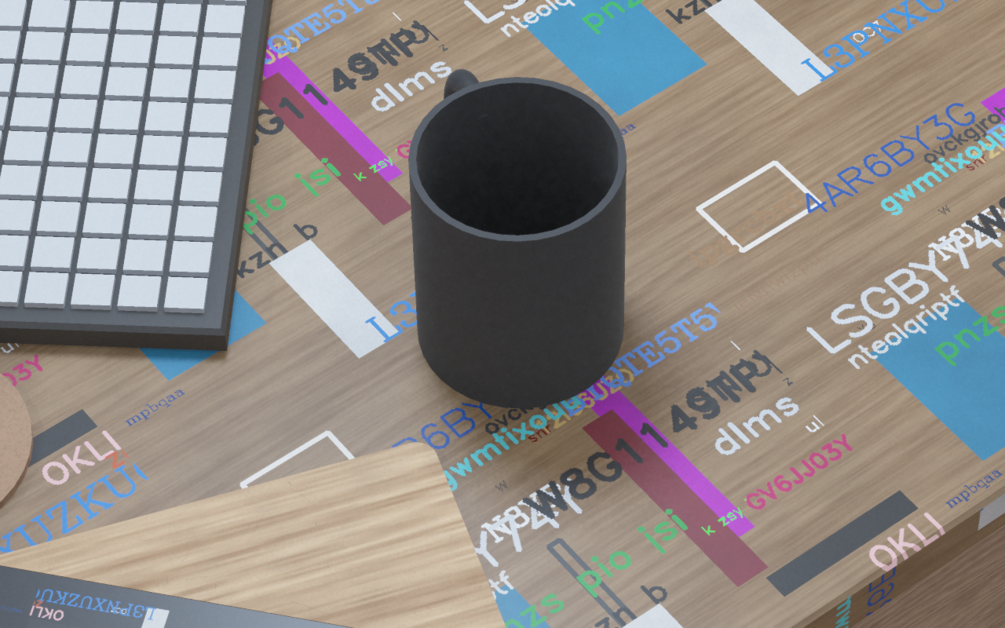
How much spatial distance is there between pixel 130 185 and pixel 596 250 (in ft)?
0.738

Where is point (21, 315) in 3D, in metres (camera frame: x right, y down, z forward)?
(-0.195, 0.000, 1.566)

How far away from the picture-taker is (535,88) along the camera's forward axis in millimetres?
1521

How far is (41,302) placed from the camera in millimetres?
1566

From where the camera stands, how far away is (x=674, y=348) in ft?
5.143

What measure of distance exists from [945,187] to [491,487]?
245 mm

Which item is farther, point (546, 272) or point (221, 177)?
point (221, 177)

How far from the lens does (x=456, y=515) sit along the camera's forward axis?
4.965 ft

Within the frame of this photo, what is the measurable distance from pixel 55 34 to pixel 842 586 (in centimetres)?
42.7

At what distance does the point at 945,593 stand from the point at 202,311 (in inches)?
44.22

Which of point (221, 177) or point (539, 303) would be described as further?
point (221, 177)

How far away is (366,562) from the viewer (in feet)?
4.921

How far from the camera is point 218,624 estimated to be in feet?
4.711

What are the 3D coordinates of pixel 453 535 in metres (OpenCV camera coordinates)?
(-0.019, 0.086, 1.507)

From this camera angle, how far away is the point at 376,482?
152.4 cm

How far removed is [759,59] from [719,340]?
0.512 feet

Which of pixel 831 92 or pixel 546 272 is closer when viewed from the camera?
pixel 546 272

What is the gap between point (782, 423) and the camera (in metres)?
1.543

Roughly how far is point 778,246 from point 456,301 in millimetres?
162

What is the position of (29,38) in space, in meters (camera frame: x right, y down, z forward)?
(-0.203, -0.118, 1.657)

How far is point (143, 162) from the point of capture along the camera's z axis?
1.612 meters
